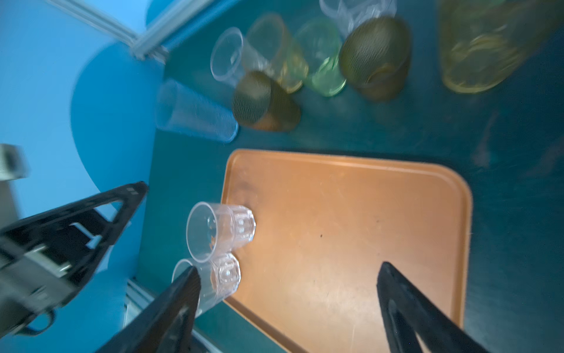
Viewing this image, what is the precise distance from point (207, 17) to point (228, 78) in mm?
361

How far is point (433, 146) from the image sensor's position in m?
0.234

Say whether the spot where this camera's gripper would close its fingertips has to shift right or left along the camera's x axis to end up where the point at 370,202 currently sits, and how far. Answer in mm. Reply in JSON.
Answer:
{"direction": "right", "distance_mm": 116}

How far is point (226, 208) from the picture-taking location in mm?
329

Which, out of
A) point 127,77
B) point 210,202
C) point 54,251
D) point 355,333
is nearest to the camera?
point 54,251

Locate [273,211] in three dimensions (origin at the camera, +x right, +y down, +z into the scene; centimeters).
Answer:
(-1.6, 8.0, 34.6)

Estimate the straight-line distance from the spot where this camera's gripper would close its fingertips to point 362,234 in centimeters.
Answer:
20.0

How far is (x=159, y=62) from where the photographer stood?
700 millimetres

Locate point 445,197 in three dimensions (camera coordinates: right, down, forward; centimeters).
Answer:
(17.8, 3.7, 21.8)

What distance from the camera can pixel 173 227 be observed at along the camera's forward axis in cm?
53.1

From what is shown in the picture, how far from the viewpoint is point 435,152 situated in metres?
0.232

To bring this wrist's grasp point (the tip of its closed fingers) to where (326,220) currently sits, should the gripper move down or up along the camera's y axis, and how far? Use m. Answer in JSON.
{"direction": "down", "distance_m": 0.030}

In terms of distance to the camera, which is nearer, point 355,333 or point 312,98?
point 355,333

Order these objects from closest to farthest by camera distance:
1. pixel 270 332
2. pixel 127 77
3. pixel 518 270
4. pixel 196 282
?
1. pixel 196 282
2. pixel 518 270
3. pixel 270 332
4. pixel 127 77

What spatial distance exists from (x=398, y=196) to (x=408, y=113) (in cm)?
9.8

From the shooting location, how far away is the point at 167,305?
0.232 ft

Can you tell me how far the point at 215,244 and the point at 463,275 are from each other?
291 mm

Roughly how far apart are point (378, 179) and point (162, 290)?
594 mm

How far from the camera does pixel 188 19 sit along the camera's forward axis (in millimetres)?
525

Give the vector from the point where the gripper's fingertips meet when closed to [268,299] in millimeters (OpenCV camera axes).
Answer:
(-24, 162, 233)

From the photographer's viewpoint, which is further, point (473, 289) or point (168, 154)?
point (168, 154)

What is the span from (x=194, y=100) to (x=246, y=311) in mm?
356

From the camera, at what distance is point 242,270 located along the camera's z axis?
0.369 meters

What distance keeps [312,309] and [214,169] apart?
32.5cm

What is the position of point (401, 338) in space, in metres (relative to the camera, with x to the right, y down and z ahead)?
(0.047, 0.065, 0.078)

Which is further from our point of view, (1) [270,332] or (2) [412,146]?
(1) [270,332]

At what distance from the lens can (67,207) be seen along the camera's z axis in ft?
0.510
